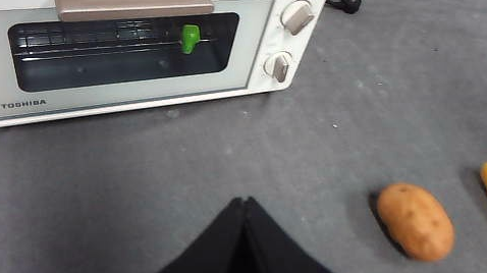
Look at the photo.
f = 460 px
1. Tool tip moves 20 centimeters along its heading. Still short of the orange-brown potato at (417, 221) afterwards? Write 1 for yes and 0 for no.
1
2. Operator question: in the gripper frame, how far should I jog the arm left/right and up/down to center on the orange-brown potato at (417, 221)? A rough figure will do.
It's 18 centimeters right and 20 centimeters down in the gripper's frame.
